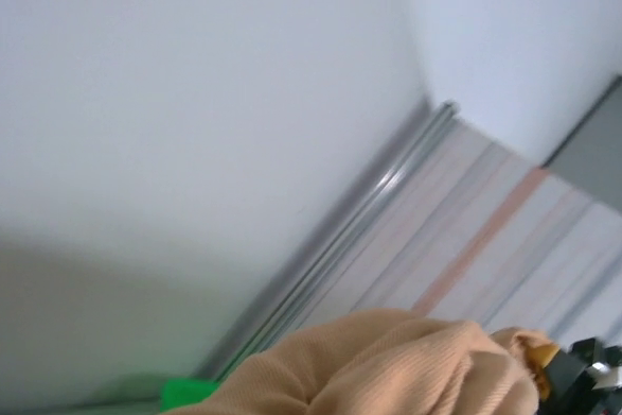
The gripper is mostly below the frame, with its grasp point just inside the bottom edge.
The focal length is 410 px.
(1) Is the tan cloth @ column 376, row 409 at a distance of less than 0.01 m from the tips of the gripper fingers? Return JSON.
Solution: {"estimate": false}
